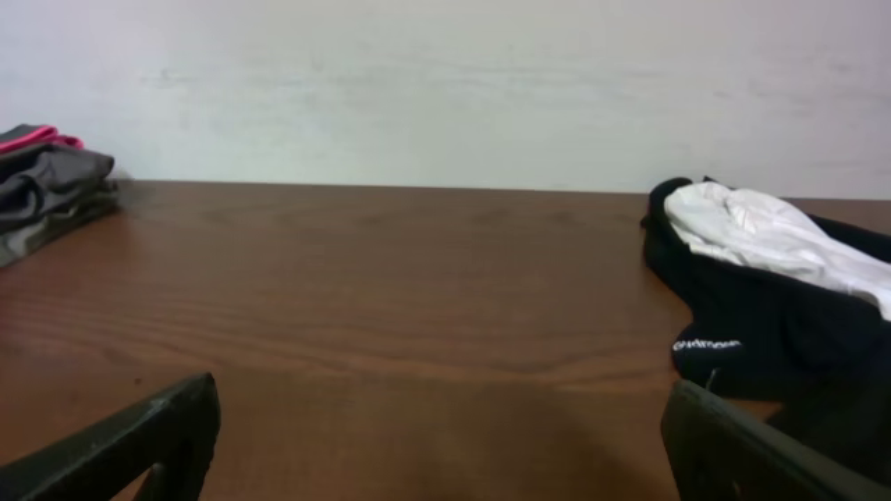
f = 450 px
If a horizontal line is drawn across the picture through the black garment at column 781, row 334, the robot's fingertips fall below it.
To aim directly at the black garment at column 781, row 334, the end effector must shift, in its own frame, down.
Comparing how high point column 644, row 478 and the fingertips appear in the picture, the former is lower.
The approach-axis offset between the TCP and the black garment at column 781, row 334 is 20.0cm.
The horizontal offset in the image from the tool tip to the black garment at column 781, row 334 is 24.6cm to the right.
